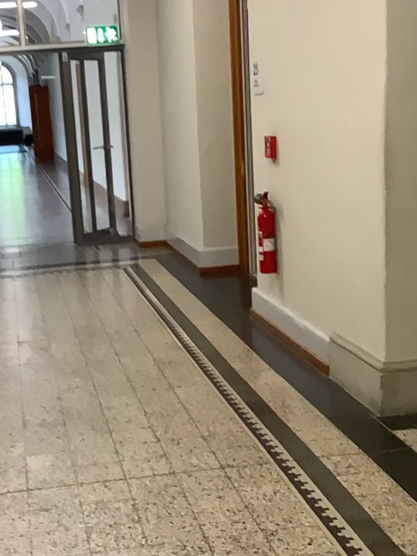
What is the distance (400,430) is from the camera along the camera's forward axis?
4286mm

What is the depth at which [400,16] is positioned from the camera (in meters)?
4.21

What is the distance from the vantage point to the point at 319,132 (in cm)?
505

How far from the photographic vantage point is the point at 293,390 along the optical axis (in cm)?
486

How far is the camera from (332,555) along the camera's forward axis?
311cm

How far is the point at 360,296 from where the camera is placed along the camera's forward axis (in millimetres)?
4707
